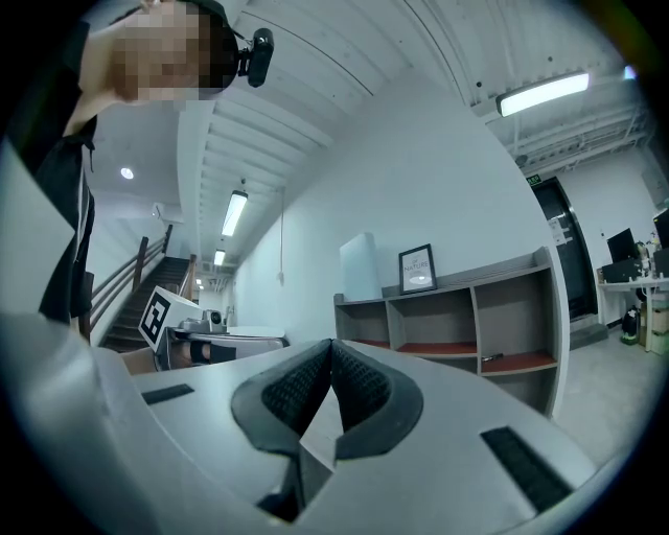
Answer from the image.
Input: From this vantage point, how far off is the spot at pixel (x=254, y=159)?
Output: Maybe 152.5 cm.
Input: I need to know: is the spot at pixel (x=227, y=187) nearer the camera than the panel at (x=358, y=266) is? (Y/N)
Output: N
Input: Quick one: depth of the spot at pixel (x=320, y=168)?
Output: The camera is 137.5 cm from the spot at pixel (x=320, y=168).
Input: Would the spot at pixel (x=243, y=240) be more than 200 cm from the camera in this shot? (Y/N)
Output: Y
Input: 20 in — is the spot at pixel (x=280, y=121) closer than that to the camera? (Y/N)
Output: N
